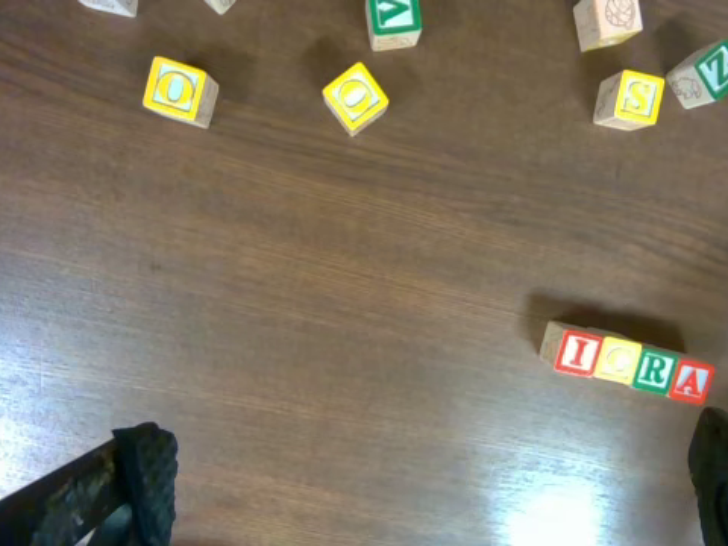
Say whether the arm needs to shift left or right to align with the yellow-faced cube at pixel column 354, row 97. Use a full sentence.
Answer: With the gripper as reference, the yellow-faced cube at pixel column 354, row 97 sits to the left.
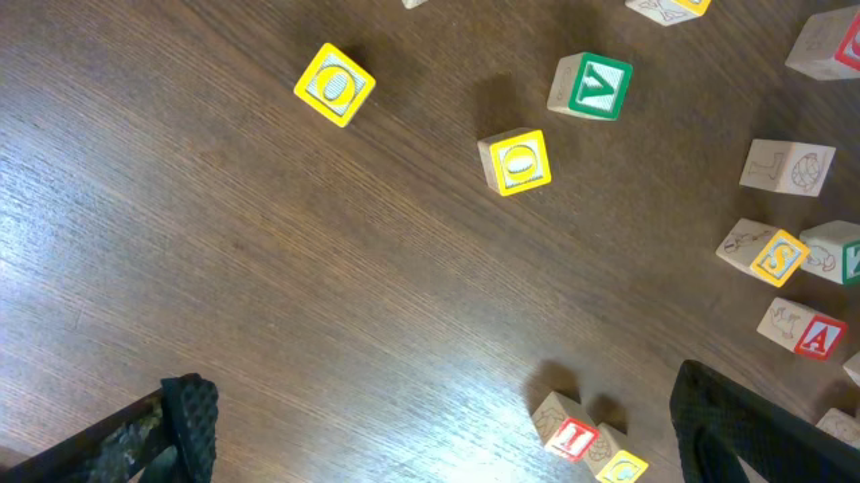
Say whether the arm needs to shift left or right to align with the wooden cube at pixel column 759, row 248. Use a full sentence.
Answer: With the gripper as reference, the wooden cube at pixel column 759, row 248 sits to the right.
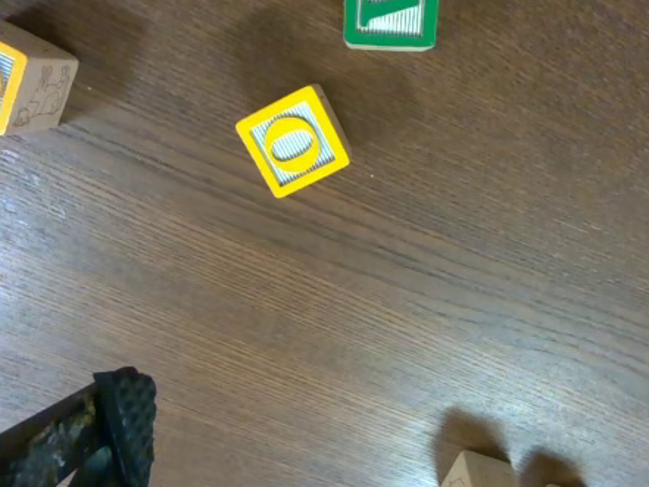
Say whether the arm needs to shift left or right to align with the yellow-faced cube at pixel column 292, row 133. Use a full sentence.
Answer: With the gripper as reference, the yellow-faced cube at pixel column 292, row 133 sits to the left.
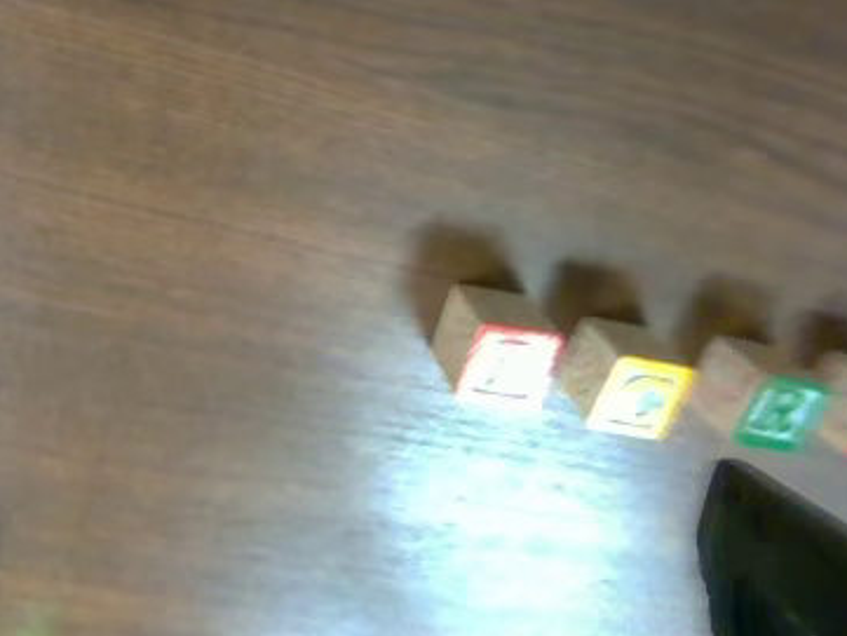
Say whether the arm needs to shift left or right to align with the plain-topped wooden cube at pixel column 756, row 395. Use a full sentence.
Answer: With the gripper as reference, the plain-topped wooden cube at pixel column 756, row 395 sits to the right.
